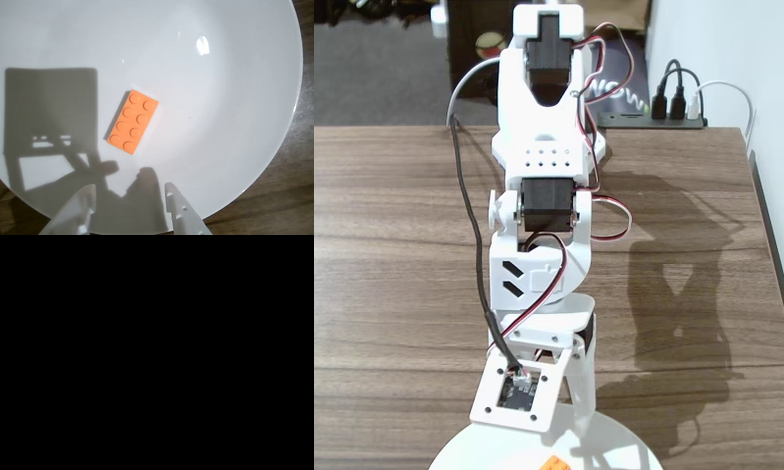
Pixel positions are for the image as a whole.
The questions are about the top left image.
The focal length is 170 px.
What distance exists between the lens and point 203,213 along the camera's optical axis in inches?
3.81

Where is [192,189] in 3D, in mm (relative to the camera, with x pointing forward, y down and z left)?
(102, 37, -29)

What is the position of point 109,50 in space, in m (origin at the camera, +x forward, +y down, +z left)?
(0.119, -0.055, 0.024)

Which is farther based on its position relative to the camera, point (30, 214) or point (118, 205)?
point (30, 214)

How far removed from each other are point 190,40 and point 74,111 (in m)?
0.094

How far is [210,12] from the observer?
0.111 m

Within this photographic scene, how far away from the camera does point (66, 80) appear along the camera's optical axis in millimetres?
119

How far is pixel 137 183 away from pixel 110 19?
0.112 metres

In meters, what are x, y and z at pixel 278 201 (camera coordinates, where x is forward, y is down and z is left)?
(0.117, 0.050, -0.093)

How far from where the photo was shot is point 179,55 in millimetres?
117

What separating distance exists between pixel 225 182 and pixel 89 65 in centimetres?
11.6

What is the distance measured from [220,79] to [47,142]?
12.1 cm

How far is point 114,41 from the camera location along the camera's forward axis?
11.9cm

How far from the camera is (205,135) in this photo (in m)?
0.109

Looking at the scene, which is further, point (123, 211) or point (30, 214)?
point (30, 214)

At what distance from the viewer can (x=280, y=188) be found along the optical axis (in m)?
0.116

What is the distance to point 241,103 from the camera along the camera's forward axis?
0.106 m

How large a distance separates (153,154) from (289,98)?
0.085 metres

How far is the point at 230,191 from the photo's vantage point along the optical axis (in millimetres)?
97

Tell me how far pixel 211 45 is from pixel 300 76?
5.4 cm
